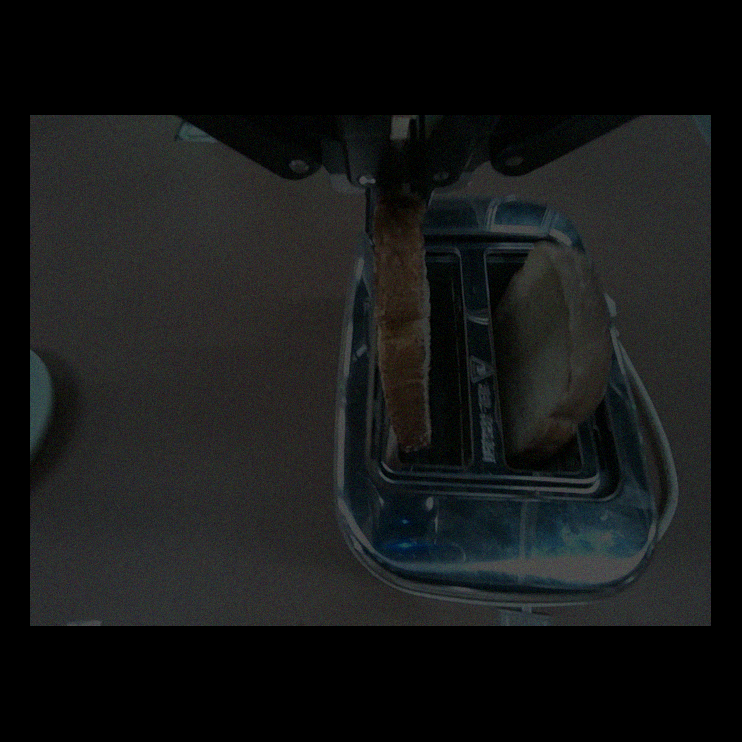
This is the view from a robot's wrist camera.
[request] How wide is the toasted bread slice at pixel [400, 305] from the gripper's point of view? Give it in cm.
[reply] 1.8
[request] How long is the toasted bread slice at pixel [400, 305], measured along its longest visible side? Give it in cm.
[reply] 9.8
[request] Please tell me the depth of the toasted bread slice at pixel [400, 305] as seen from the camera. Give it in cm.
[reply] 12.8
